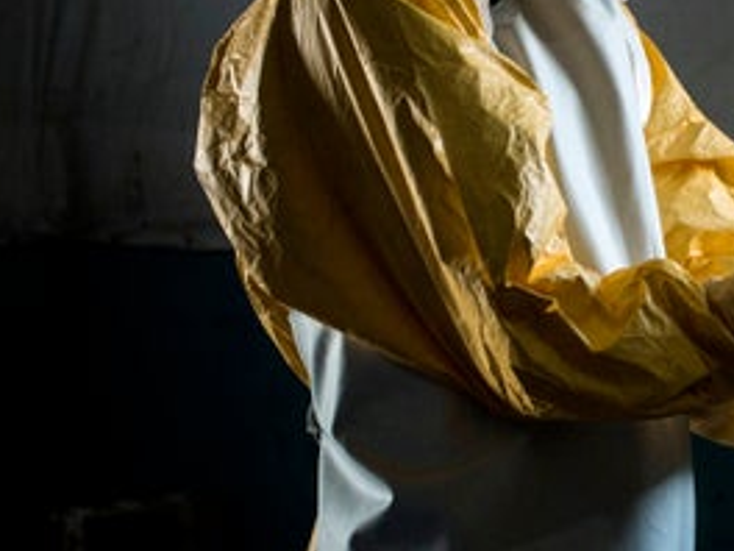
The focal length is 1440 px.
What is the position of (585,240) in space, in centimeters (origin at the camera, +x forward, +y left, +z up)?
(127, -19, 3)

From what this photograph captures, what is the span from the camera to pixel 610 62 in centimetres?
135

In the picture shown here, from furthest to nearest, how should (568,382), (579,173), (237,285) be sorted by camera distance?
(237,285)
(579,173)
(568,382)

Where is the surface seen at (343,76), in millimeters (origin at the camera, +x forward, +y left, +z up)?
(1108, 18, 152)

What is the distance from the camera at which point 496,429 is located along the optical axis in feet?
4.03

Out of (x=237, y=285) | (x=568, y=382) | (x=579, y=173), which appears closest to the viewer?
(x=568, y=382)

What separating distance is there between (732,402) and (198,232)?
259cm

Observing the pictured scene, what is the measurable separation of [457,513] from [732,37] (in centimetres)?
133

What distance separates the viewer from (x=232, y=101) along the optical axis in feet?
3.94

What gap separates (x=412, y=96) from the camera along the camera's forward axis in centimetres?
109

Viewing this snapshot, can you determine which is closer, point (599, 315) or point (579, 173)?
point (599, 315)

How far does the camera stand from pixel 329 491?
52.0 inches

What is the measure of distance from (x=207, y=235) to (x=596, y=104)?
241cm

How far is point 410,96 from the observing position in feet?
3.57

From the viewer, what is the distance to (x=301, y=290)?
45.0 inches

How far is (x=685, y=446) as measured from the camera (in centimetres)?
133

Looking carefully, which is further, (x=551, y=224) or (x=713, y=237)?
(x=713, y=237)

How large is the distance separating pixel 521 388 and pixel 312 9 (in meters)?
0.34

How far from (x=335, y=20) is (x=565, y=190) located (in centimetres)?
28

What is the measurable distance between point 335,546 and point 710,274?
46cm

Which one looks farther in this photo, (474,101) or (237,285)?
(237,285)

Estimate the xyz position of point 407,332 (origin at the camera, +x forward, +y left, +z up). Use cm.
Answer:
(112, -3, -4)

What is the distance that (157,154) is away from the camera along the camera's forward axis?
12.8ft
